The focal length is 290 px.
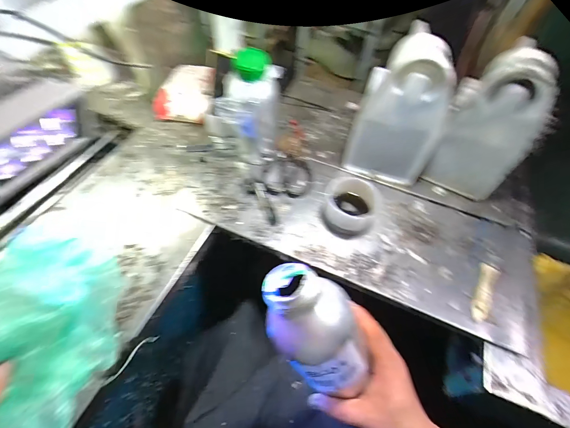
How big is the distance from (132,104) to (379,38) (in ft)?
2.261

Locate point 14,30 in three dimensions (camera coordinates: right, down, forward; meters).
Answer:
(-0.265, -0.180, 0.283)

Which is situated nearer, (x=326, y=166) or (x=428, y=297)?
(x=428, y=297)

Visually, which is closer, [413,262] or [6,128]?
[6,128]

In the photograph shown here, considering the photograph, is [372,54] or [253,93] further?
[372,54]

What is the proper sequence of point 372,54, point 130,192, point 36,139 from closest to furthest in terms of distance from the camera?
point 36,139 < point 130,192 < point 372,54

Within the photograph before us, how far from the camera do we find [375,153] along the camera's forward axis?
58.7 centimetres

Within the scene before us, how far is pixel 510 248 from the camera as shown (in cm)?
57.3

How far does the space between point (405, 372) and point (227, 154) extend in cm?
51.6

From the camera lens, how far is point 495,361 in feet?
1.470

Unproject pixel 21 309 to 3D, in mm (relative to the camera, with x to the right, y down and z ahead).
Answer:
(-199, 72, 217)

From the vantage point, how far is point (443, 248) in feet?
1.778

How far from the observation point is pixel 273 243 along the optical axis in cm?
52.2

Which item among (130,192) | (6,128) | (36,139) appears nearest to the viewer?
(6,128)

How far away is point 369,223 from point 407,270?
10.6 centimetres

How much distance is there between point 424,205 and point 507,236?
0.573ft

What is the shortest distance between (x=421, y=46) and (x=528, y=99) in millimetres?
188

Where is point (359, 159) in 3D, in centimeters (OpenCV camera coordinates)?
(15.8, -11.4, 60.5)

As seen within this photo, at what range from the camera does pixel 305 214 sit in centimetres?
58.0

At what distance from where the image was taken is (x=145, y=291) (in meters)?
0.470

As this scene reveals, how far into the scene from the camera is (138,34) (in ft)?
6.183

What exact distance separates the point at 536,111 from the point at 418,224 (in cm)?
25.3

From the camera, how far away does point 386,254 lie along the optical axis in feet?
1.722
